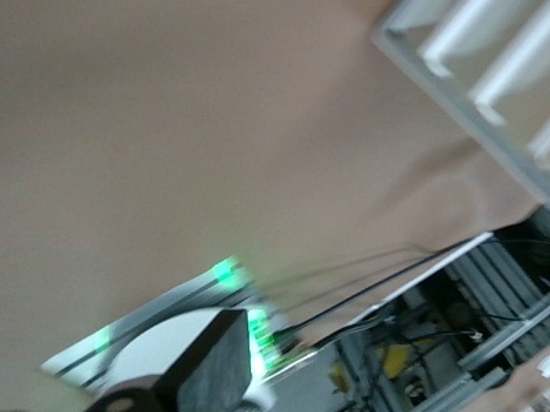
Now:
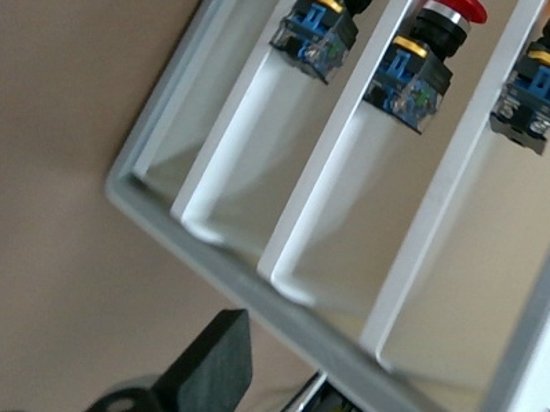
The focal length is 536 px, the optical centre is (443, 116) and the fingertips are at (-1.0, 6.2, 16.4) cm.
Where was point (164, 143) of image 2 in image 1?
[417, 13]
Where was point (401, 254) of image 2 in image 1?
out of view
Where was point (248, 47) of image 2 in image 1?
out of view
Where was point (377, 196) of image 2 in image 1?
out of view
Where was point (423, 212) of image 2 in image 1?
out of view
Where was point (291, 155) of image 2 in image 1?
[499, 40]
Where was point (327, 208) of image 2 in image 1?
[521, 74]
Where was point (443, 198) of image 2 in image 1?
out of view
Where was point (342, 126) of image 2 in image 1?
[548, 15]
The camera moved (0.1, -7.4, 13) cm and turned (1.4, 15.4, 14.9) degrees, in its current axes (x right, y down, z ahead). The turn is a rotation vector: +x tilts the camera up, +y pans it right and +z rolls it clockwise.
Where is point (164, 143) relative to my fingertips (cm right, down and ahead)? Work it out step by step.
Match in image 1: (417, 13)
Lens distortion: small
Without the rotation = (417, 13) rotated by (-1.4, -15.4, -14.9) degrees = (243, 51)
Parallax in y = 51 - 143 = -92 px
Pixels from centre = 51 - 116 = -65 px
Depth = (focal length * move down - pixels from centre * move ahead) / parallax = (536 * (-7.4) - (-65) * 13) / (-92) = (-3966.4 - (-845)) / (-92) = -3121.4 / (-92) = 33.9 cm
Right of the camera ≈ -17.8 cm
Down from the camera ≈ 1.8 cm
Offset = (right, down, depth) - fingertips = (-17.8, 1.8, 33.9) - (-1.0, 6.2, 16.4) = (-16.8, -4.4, 17.5) cm
If I closed now, would that point be between the fingertips? no
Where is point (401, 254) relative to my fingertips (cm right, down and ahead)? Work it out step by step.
Match in image 1: out of view, so can't triangulate
Estimated depth ≈ 24.5 cm
Right of the camera = (x - centre x) * depth / focal length = (401 - 443) * 24.5 / 536 = -1.9 cm
Down from the camera = (y - centre y) * depth / focal length = (254 - 116) * 24.5 / 536 = 6.3 cm
Offset = (right, down, depth) - fingertips = (-1.9, 6.3, 24.5) - (-1.0, 6.2, 16.4) = (-0.9, 0.1, 8.1) cm
If I closed now, would that point be between the fingertips? no
